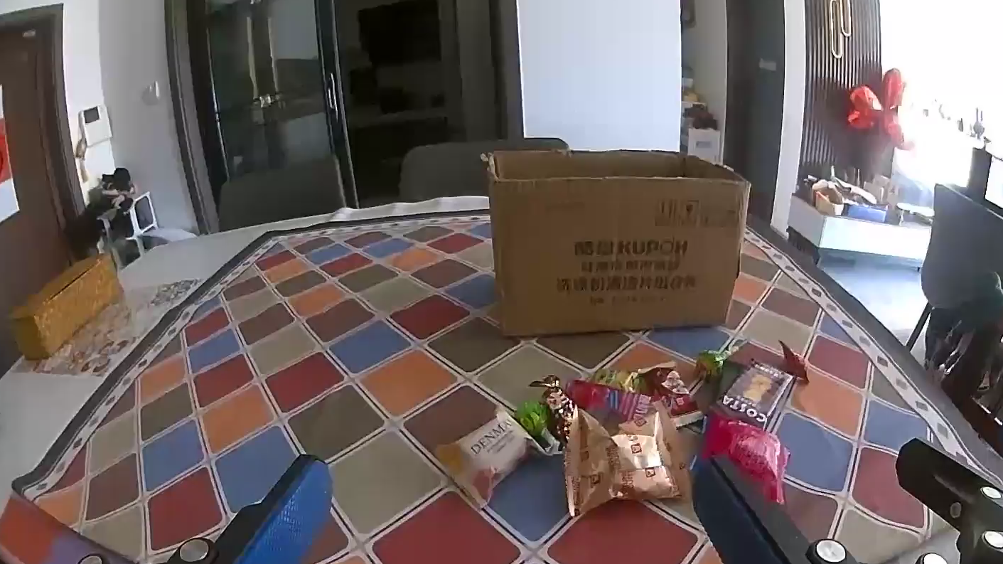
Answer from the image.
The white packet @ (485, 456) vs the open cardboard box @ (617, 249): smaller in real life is the white packet.
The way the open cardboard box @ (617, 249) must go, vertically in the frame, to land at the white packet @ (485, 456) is down.
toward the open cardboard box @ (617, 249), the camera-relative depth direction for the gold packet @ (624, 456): farther
